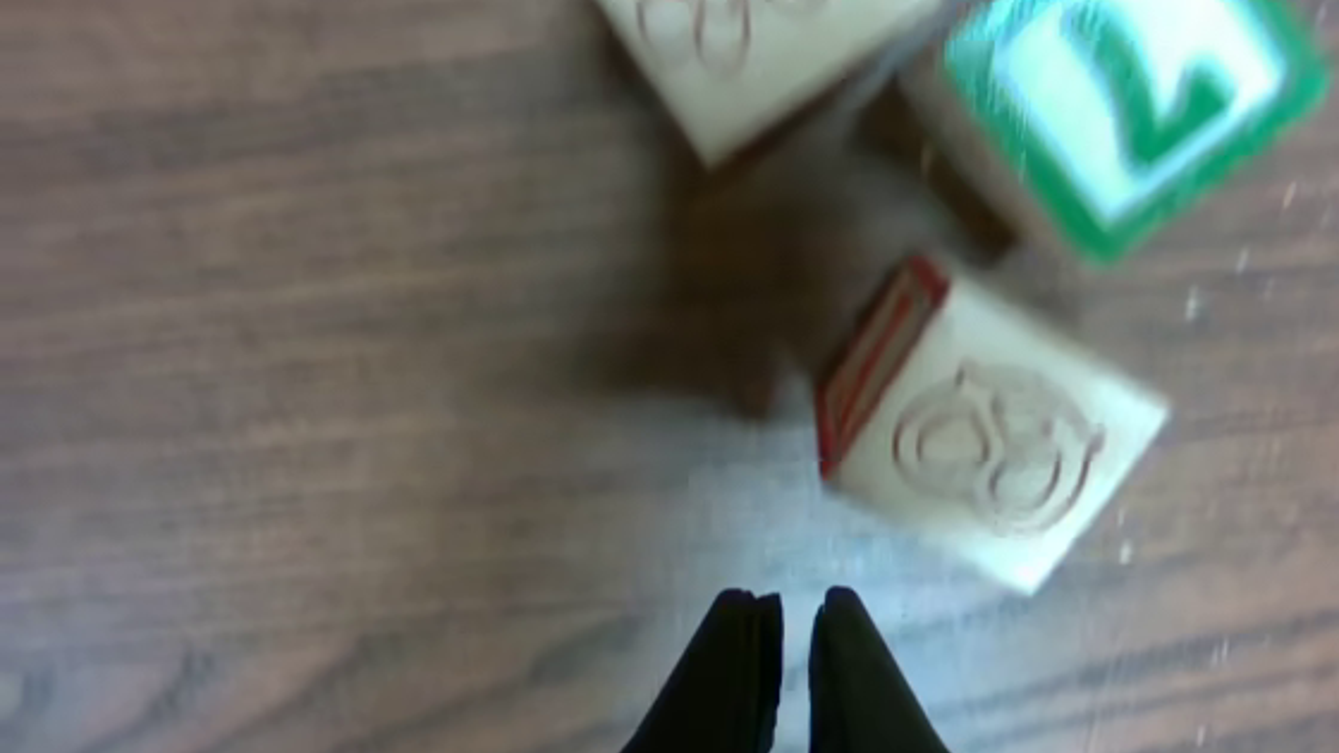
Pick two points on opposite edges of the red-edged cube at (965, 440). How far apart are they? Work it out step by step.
Real span ≈ 2.9 cm
Edge pixels: (910, 527), (1042, 322)
Apparent span = √((1042 − 910)² + (527 − 322)²) = 244 px
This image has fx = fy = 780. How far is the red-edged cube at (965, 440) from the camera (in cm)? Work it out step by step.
Distance = focal length × real span ÷ apparent span = 780 × 2.9 ÷ 244 = 9.3 cm
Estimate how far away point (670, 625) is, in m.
0.134
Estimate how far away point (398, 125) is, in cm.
11.1
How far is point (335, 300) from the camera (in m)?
0.119
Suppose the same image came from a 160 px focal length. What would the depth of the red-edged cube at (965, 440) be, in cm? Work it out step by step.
Distance = focal length × real span ÷ apparent span = 160 × 2.9 ÷ 244 = 1.9 cm
